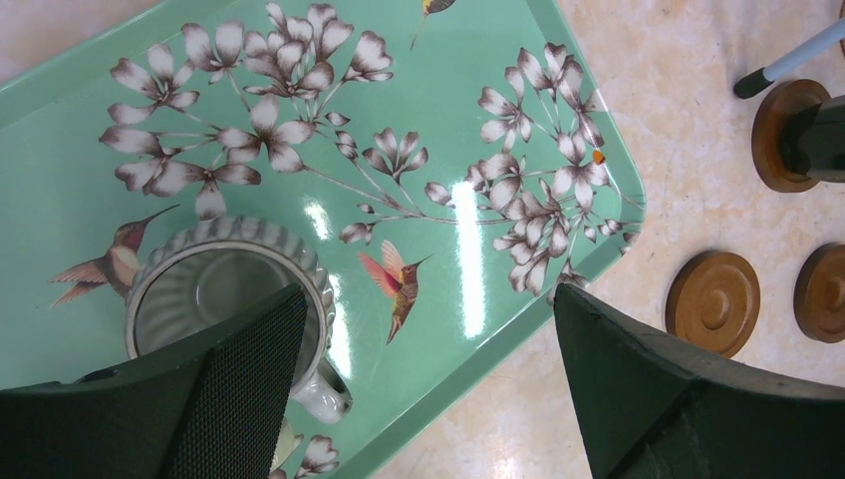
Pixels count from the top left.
### Is the gripper lined up with the floral tray seen at (423,142) to within 3cm? (yes/no)
no

### How much more forward travel do the fingers need to be level with the floral tray seen at (423,142)?
16.3cm

